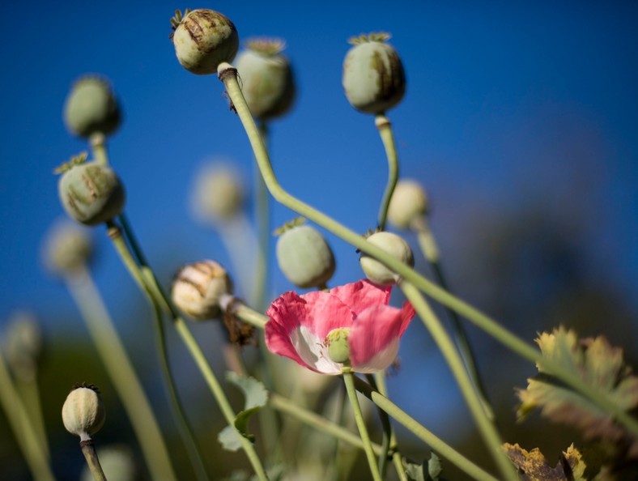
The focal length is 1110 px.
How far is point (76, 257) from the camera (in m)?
0.945
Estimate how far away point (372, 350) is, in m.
0.542
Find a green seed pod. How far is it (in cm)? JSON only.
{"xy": [373, 74], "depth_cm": 63.0}
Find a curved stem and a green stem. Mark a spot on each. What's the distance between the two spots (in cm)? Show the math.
Curved stem: pixel (391, 165), depth ~ 61.7 cm
Green stem: pixel (452, 315), depth ~ 66.1 cm
Offset across the image ~ 9.4 cm
Depth offset = 66.1 - 61.7 = 4.4 cm
Straight-line distance = sqrt(offset across the image**2 + depth offset**2) = sqrt(9.4**2 + 4.4**2) = 10.4 cm
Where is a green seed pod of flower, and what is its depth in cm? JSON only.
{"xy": [265, 78], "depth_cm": 73.7}
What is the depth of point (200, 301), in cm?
66.1
